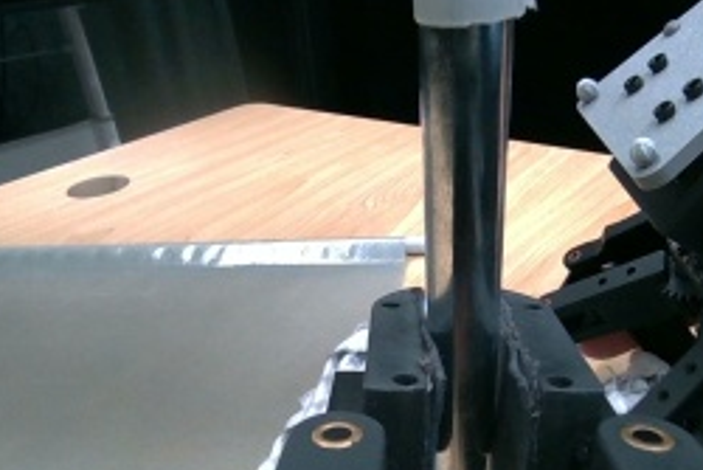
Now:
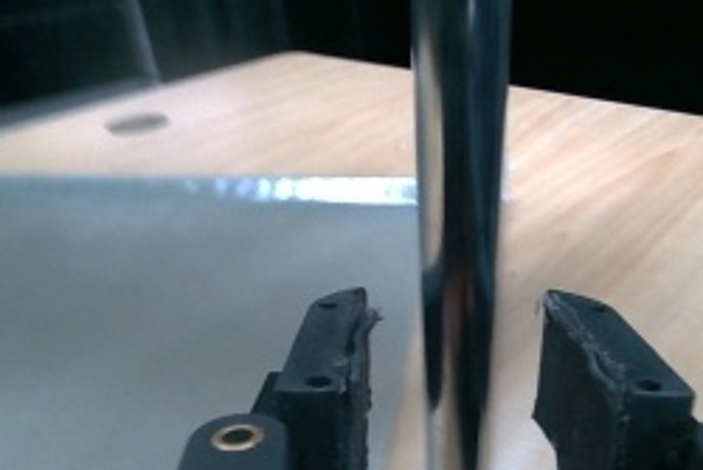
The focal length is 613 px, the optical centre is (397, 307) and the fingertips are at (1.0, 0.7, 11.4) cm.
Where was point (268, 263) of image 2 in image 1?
[242, 329]
